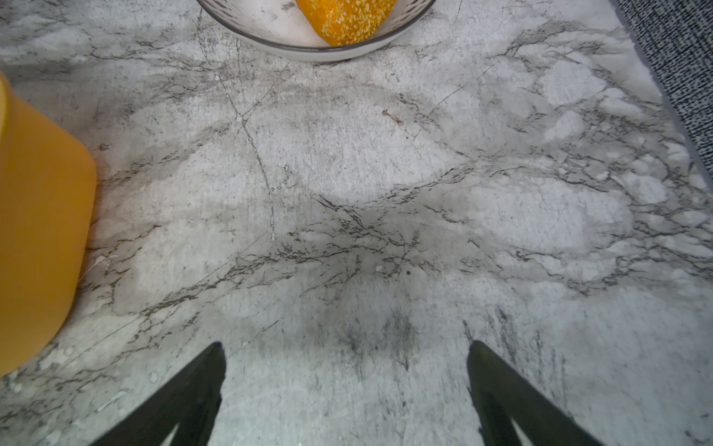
Estimate the true distance between the surface at <524, 385> and the surface at <430, 351>. Reply in plain English.
Best guess: 8.9 centimeters.

The surface at <511, 196> is how far from the camera? Reply in plain English.
Its depth is about 18.4 centimeters.

Find the distance between the surface at <585, 415> and the camera. Reply in plain English.
Roughly 14.7 centimeters.

Find the depth of the surface at <283, 204>. Reply in plain English.
It's roughly 17.8 centimeters from the lens.

